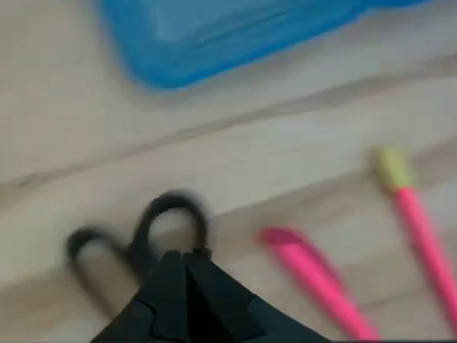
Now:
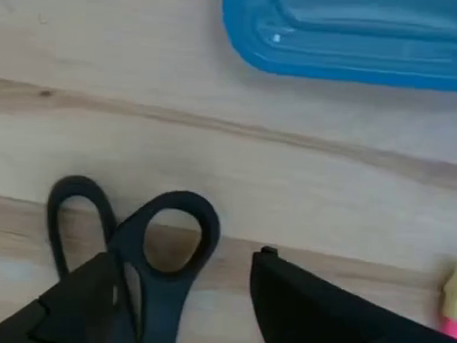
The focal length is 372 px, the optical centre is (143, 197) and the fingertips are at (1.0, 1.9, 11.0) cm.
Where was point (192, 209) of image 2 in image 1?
[178, 204]
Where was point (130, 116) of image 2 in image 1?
[98, 165]
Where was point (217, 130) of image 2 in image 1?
[169, 143]
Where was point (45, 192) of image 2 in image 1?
[60, 254]
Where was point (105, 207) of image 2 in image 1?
[113, 238]
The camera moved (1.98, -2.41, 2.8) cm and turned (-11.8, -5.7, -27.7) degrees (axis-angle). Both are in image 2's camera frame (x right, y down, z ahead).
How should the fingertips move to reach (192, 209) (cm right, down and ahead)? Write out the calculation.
Match in image 1: (178, 204)
Lens distortion: small
With the camera's turn undone = (178, 204) rotated by (11.8, 5.7, 27.7) degrees = (226, 154)
Shift in y = 154 − 209 = -55 px
Pixels from centre = 154 − 197 = -43 px
Depth = (focal length × move down − pixels from centre × move ahead) / shift = (372 × (-2.41) − (-43) × 2.8) / (-55) = (-896.52 − (-120.4)) / (-55) = -776.12 / (-55) = 14.1 cm
Right of the camera = (x − centre x) × depth / focal length = (192 − 143) × 14.1 / 372 = 1.9 cm
Down from the camera = (y − centre y) × depth / focal length = (209 − 197) × 14.1 / 372 = 0.5 cm
Offset = (right, down, depth) − fingertips = (1.9, 0.5, 14.1) − (1.0, 1.9, 11.0) = (0.9, -1.4, 3.1) cm
Is that point where the fingertips would close? no
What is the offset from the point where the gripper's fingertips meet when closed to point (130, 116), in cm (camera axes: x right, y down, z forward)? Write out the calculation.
Match in image 1: (98, 165)
Lens distortion: small
With the camera's turn undone = (98, 165) rotated by (11.8, 5.7, 27.7) degrees = (172, 79)
Shift in x = 172 − 130 = 42 px
Pixels from centre = 172 − 143 = 29 px
Depth = (focal length × move right − pixels from centre × move ahead) / shift = (372 × 1.98 − 29 × 2.8) / 42 = (736.56 − 81.2) / 42 = 655.36 / 42 = 15.6 cm
Right of the camera = (x − centre x) × depth / focal length = (130 − 143) × 15.6 / 372 = -0.5 cm
Down from the camera = (y − centre y) × depth / focal length = (116 − 197) × 15.6 / 372 = -3.4 cm
Offset = (right, down, depth) − fingertips = (-0.5, -3.4, 15.6) − (1.0, 1.9, 11.0) = (-1.5, -5.3, 4.6) cm
Is that point where the fingertips would close? no
